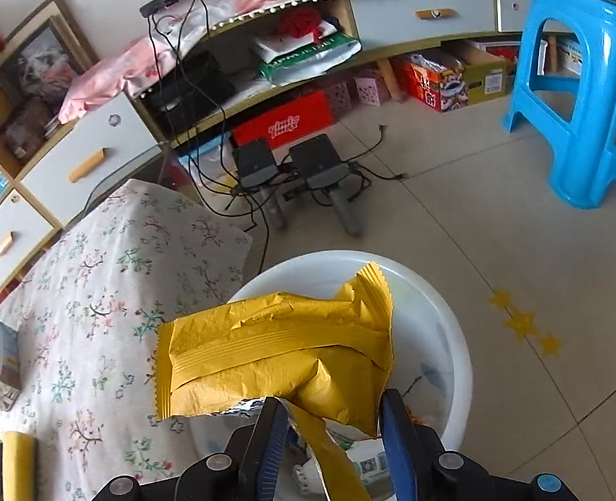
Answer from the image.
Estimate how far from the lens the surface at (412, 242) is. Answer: 60.9 centimetres
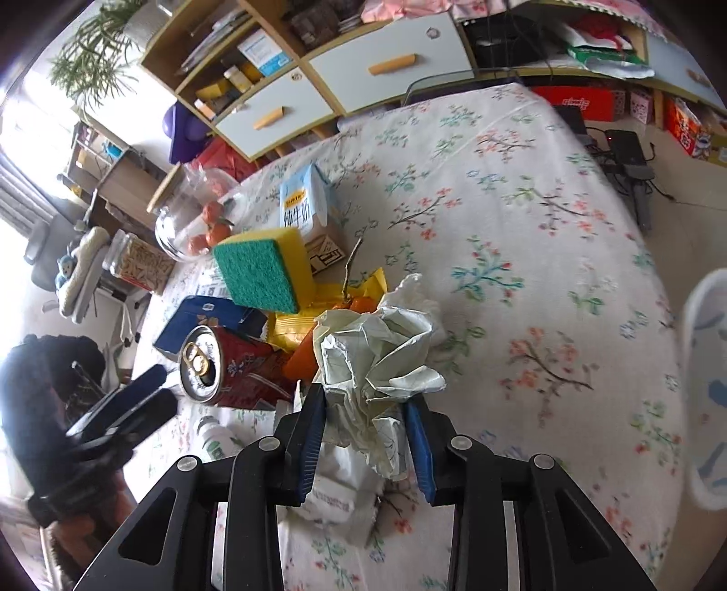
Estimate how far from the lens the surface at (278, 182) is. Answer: 34.2 centimetres
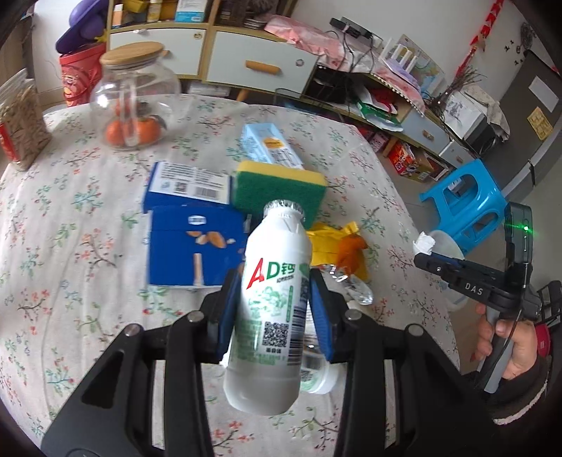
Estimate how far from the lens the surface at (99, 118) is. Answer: 17.7 centimetres
